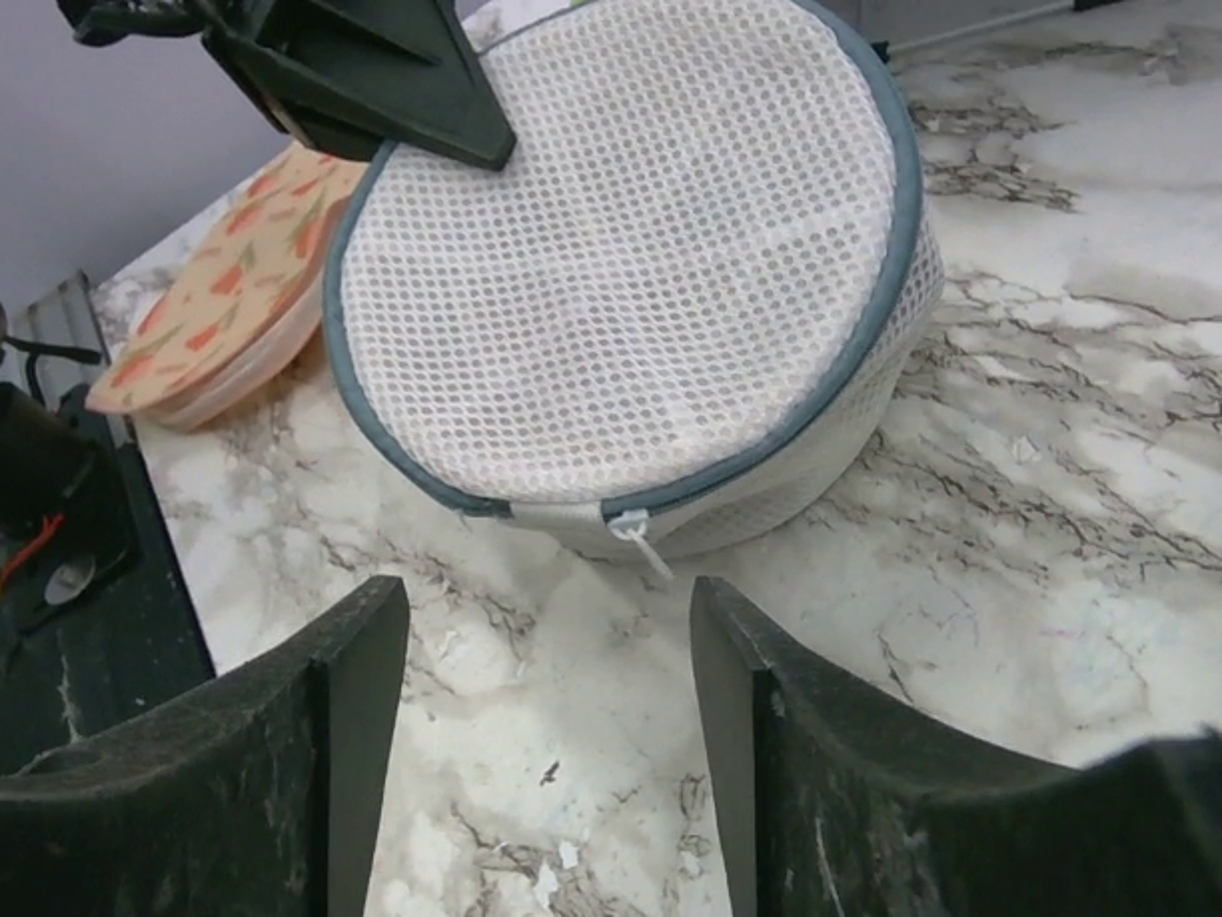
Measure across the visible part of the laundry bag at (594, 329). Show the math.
Physical size ≈ 15.7 cm
Endpoints: (425, 492), (876, 59)
Apparent size = √((876 − 425)² + (492 − 59)²) = 625 px
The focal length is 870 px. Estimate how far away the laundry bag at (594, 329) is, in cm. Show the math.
Depth = focal length × physical size / apparent size = 870 × 15.7 / 625 = 21.9 cm
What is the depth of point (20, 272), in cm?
68.1
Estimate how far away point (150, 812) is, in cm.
6.2
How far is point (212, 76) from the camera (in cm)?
67.1
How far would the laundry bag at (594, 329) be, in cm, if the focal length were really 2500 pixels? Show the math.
Depth = focal length × physical size / apparent size = 2500 × 15.7 / 625 = 62.8 cm
